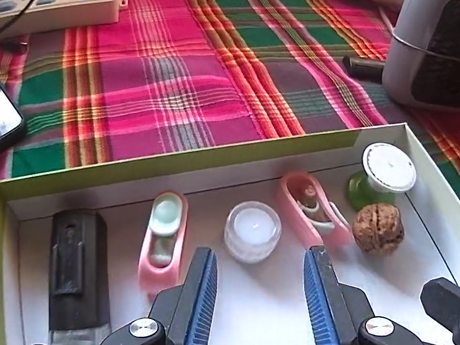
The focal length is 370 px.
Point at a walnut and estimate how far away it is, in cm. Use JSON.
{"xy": [378, 228], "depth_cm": 18.0}
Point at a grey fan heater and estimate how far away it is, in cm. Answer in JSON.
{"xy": [455, 32], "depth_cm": 23.3}
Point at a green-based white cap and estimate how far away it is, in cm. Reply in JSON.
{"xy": [383, 173], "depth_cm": 19.4}
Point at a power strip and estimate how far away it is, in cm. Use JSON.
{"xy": [72, 13], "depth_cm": 27.7}
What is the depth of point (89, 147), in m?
0.21
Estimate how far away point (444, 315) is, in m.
0.12
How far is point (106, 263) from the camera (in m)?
0.16
